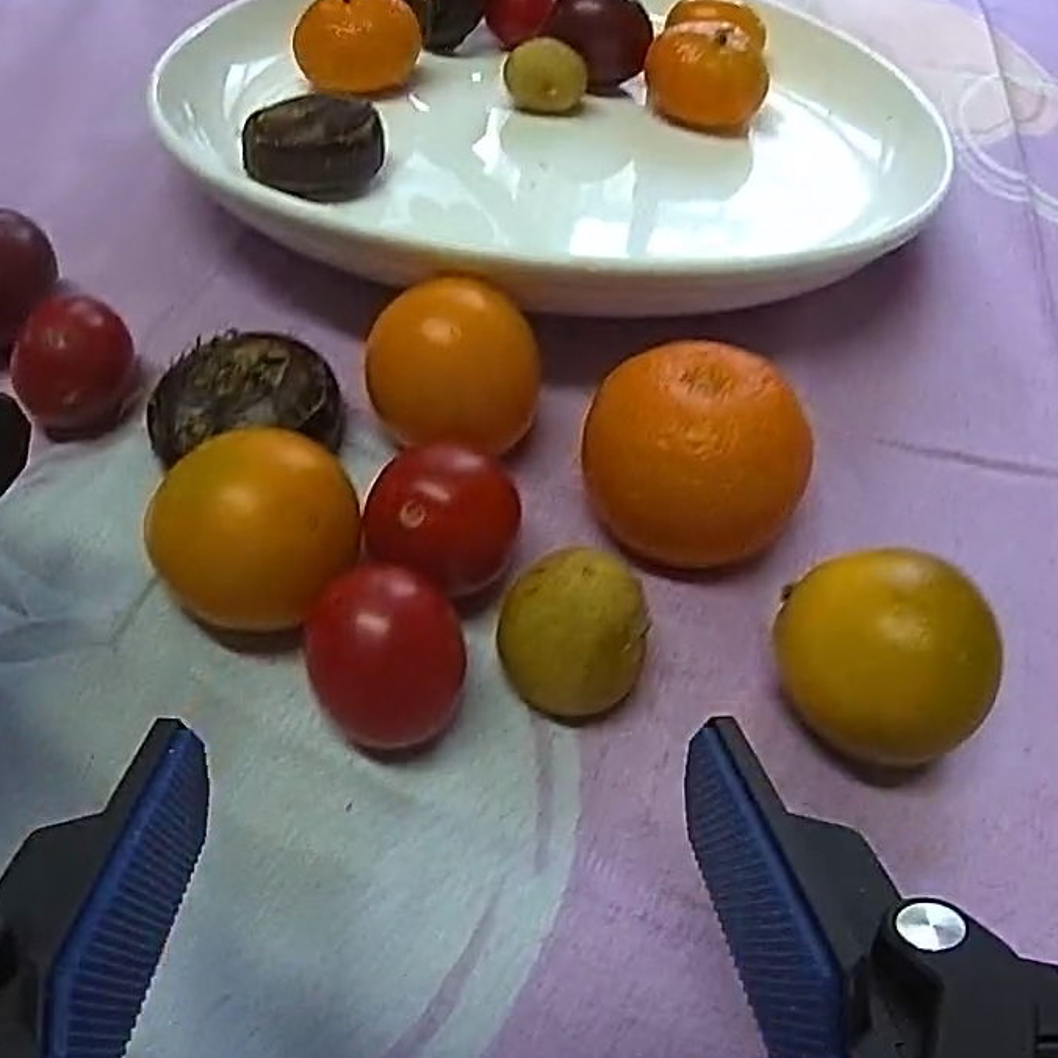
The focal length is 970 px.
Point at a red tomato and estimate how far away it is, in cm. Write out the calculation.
Position in the image: (387, 658)
Endpoints: (385, 565), (385, 750)
Size in pixels = 750 - 565 = 185 px
Physical size ≈ 3.1 cm
Depth = focal length * physical size / size in pixels = 970 * 3.1 / 185 = 16.3 cm
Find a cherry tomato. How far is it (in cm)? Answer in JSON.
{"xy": [74, 362], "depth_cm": 20.7}
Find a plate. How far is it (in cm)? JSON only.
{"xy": [597, 213], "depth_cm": 27.0}
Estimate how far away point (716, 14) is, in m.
0.323
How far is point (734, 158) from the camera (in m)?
0.296
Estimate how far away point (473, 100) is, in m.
0.322
